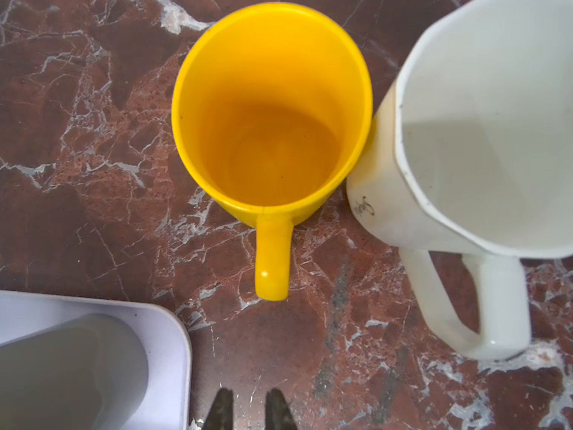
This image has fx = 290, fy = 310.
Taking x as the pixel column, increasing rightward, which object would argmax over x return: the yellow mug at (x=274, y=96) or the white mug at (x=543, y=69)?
The white mug
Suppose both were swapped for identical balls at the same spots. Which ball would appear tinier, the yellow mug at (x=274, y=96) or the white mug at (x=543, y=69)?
The yellow mug
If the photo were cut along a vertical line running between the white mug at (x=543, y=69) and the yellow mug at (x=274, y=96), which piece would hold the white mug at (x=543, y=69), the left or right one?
Right
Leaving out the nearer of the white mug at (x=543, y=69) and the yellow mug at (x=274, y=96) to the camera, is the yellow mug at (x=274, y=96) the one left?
Yes
